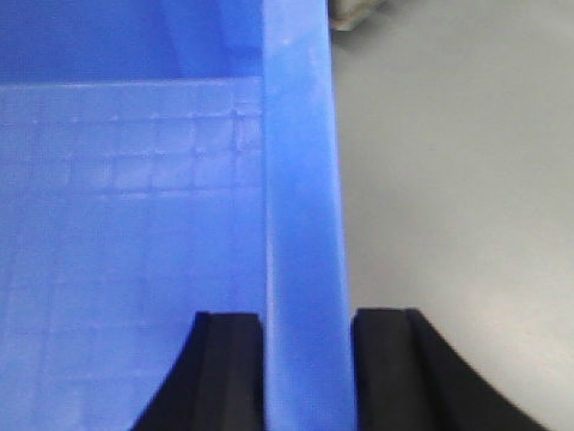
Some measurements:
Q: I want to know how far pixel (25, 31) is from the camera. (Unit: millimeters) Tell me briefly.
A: About 289 millimetres.
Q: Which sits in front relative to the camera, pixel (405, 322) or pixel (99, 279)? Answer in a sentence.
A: Pixel (405, 322) is closest.
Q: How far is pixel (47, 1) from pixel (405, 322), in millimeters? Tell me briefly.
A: roughly 237 millimetres
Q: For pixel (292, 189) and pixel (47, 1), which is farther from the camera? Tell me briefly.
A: Pixel (47, 1), by depth.
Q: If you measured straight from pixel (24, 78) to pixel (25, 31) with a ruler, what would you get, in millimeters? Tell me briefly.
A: Around 36 millimetres.
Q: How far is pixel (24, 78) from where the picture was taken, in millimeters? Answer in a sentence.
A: The depth is 318 millimetres.
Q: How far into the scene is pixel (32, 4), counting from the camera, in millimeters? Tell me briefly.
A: Close to 270 millimetres.
